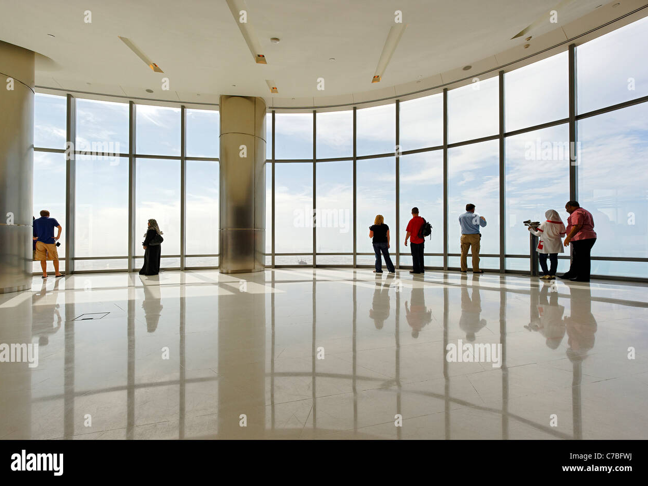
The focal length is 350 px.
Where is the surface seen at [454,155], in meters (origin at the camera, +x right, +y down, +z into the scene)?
(4.01, -2.69, 10.68)

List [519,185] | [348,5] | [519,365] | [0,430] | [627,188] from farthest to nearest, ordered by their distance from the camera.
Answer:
[519,185] → [627,188] → [348,5] → [519,365] → [0,430]

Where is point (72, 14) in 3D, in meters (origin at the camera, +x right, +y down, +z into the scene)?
(-4.43, -4.02, 6.07)

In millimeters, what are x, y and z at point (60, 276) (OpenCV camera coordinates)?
(-7535, 947, 9854)

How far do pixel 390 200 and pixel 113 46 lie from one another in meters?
8.45

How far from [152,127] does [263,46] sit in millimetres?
5832

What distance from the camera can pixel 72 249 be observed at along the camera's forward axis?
1041cm

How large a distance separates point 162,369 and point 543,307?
4693 mm

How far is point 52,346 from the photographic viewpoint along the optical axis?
2.98 meters

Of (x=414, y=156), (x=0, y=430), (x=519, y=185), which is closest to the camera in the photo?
(x=0, y=430)

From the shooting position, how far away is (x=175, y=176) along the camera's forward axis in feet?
37.5

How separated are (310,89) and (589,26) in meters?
6.58

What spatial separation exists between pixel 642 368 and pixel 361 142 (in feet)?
34.9

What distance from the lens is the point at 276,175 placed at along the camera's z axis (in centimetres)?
1236

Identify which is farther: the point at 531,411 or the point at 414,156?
the point at 414,156

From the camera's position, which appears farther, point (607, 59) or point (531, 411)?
point (607, 59)

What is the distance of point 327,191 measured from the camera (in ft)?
40.3

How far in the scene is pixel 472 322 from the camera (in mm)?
3808

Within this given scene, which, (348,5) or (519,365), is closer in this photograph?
(519,365)

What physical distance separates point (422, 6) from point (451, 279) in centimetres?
570

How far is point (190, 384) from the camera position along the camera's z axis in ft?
7.05

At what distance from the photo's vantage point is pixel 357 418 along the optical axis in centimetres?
172
